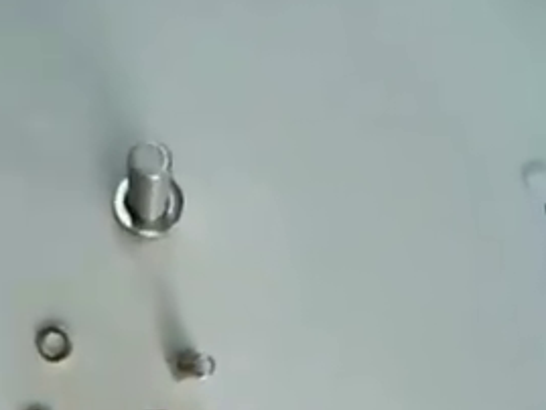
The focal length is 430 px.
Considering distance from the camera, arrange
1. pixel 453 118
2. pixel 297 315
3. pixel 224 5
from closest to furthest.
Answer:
pixel 297 315
pixel 224 5
pixel 453 118

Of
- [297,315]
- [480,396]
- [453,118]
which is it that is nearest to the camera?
[297,315]

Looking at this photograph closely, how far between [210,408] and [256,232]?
0.100 m

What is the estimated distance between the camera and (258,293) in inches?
9.12

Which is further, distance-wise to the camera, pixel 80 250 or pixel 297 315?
pixel 297 315

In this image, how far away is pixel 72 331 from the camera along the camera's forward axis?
19.4 centimetres

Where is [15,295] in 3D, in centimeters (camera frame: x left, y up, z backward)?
(13.1, -4.6, -19.0)

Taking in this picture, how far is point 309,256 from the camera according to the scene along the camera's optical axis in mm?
249

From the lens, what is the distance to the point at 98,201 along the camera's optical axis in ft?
0.731

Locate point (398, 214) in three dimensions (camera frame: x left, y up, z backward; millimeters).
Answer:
(-85, -5, -280)

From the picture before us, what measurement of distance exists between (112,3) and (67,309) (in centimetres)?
22.2

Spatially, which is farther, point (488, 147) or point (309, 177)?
point (488, 147)

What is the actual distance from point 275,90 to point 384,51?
0.119m

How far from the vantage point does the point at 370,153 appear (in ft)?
0.954

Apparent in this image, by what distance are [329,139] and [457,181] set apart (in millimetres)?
110

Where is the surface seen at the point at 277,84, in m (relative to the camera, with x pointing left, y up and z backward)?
(-0.006, 0.082, -0.289)

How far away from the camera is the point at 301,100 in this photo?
0.290 metres

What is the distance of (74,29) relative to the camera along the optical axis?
0.262 m

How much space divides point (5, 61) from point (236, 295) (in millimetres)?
214

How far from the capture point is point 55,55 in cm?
25.0

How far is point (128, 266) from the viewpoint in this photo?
21.5 cm

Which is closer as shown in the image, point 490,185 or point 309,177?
point 309,177

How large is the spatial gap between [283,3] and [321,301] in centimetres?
23.2
